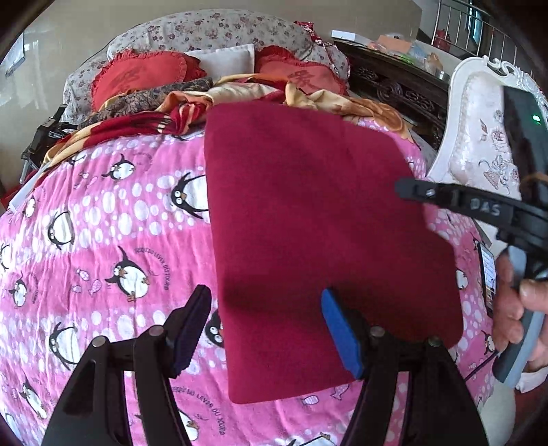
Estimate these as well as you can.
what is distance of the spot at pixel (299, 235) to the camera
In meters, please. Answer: about 0.135 meters
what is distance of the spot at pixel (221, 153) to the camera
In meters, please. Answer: about 0.160 meters
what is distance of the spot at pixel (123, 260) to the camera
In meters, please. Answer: about 0.180 meters
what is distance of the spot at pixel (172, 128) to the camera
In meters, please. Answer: about 0.249 meters
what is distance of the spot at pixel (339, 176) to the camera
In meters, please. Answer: about 0.158 meters
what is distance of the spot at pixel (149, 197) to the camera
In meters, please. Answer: about 0.197 meters
